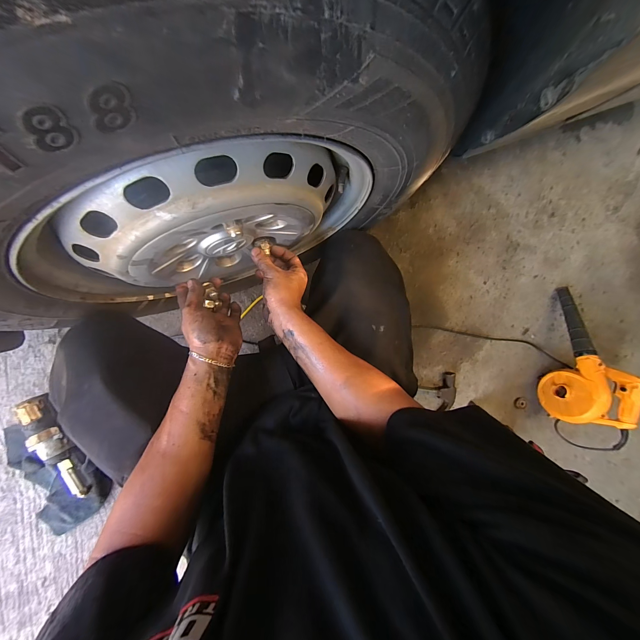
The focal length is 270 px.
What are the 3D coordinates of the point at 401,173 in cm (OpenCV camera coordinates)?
(10.1, -18.2, 33.8)

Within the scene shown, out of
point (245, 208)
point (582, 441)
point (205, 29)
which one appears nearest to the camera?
point (205, 29)

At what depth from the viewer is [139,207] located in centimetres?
24.4

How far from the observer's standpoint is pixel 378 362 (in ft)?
1.407

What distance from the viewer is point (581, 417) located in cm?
75.4

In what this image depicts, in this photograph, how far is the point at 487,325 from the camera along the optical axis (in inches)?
33.60

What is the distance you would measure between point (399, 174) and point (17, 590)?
1.201 metres

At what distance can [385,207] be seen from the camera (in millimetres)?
446

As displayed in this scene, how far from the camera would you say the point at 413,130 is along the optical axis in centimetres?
23.7

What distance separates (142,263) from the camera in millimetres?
320

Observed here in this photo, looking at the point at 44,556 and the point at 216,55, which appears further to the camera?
the point at 44,556

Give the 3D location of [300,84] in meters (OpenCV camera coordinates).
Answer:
(-0.011, -0.128, 0.148)

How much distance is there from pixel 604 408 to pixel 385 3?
102.7 cm

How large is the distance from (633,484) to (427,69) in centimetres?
140.2

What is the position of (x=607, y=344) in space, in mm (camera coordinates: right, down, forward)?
(966, 83, 914)

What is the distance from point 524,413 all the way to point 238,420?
89.1 cm

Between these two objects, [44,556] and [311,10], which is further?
[44,556]

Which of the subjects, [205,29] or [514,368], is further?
[514,368]

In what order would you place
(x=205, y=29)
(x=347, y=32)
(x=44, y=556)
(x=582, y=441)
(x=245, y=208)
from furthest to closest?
(x=582, y=441) > (x=44, y=556) > (x=245, y=208) > (x=347, y=32) > (x=205, y=29)

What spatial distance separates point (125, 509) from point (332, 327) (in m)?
0.337

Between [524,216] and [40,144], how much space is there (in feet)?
3.649

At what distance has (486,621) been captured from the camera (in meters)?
0.129

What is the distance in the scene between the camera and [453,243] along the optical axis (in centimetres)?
85.0
